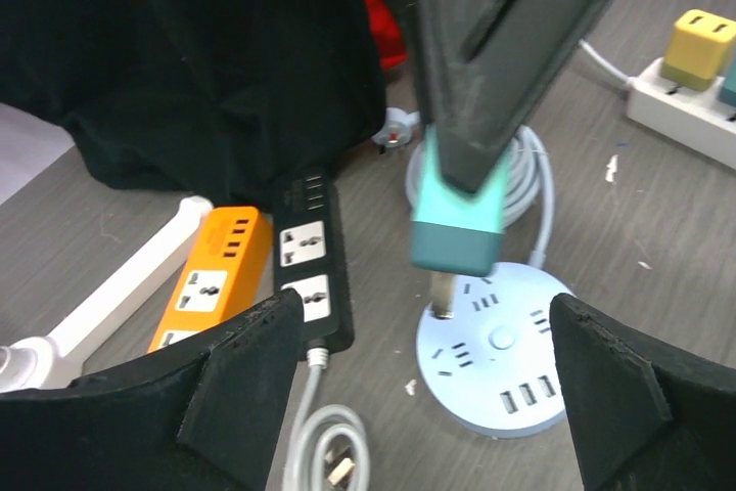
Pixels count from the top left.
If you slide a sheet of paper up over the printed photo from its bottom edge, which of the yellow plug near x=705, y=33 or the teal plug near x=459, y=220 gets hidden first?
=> the teal plug
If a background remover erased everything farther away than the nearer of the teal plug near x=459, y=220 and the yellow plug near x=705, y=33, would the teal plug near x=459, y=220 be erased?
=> no
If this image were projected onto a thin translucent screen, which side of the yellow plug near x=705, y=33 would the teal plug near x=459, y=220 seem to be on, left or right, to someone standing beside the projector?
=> left
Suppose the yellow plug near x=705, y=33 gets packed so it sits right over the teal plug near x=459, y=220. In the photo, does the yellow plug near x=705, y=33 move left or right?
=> left
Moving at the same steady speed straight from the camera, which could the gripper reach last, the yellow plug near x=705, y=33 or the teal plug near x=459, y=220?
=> the yellow plug
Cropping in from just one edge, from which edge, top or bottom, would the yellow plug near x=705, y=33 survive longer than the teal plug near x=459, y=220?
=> bottom
